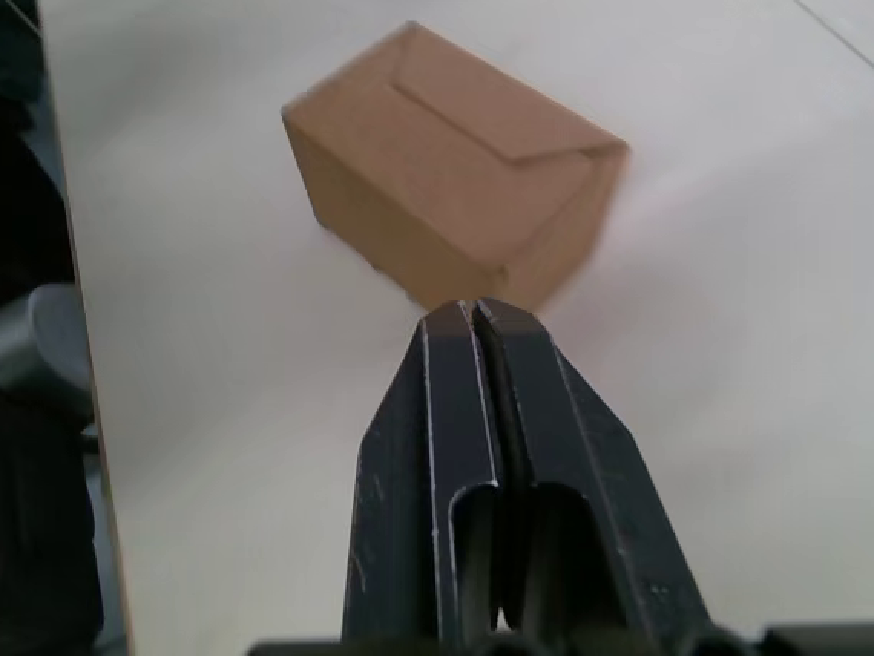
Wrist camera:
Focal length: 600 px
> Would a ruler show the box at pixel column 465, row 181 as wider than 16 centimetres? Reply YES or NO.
NO.
